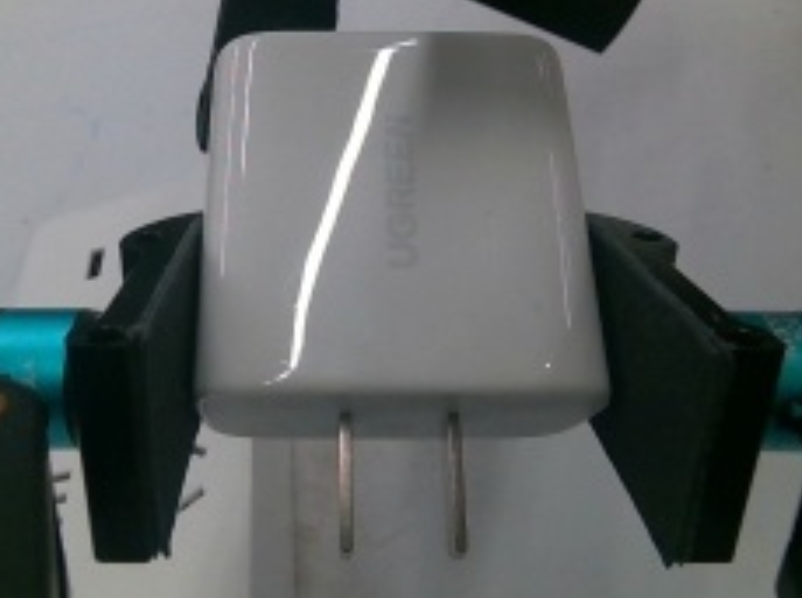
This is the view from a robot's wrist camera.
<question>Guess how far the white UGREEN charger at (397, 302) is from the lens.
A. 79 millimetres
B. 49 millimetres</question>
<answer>A.</answer>
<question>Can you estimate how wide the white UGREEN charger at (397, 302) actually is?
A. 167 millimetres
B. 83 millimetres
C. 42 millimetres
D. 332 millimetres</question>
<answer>C.</answer>
